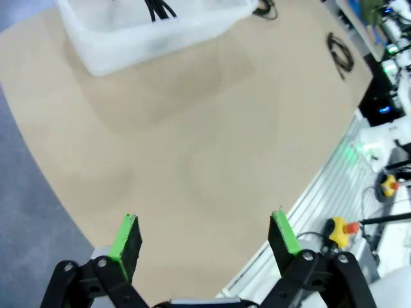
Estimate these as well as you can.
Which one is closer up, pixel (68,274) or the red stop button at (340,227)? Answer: Pixel (68,274).
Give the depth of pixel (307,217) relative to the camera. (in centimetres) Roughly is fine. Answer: Somewhere near 64 centimetres.
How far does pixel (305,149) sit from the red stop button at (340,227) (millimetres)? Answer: I get 331 millimetres.
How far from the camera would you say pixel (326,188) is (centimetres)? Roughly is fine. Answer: 71 centimetres or so.
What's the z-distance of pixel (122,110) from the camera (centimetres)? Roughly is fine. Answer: The camera is 33 centimetres from pixel (122,110).
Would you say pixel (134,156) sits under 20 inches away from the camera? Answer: yep
